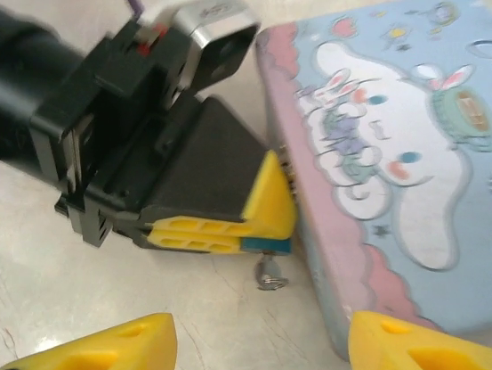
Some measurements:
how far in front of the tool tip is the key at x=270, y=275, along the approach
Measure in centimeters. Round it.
9 centimeters forward.
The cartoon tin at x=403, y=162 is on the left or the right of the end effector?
I'd say right.
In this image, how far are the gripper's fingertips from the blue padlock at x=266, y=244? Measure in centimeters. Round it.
Distance is 7 centimeters.
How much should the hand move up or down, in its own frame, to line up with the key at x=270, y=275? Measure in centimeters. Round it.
You'd move 6 centimeters down.
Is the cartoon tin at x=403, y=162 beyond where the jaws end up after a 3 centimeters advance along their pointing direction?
Yes.
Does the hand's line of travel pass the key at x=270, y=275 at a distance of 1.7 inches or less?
No.
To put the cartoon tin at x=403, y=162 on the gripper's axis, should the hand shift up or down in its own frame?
Move the gripper up.
